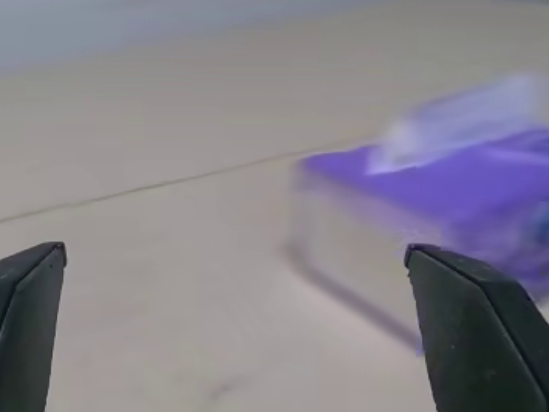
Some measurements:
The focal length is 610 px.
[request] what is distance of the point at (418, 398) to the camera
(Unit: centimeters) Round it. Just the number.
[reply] 24
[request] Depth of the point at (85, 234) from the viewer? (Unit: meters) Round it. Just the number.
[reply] 0.39
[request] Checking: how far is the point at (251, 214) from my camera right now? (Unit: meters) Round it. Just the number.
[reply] 0.40
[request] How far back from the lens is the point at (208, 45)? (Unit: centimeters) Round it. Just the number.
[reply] 97
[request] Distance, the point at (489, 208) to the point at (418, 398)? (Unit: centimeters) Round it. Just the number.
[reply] 8
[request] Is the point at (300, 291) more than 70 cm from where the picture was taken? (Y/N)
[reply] N
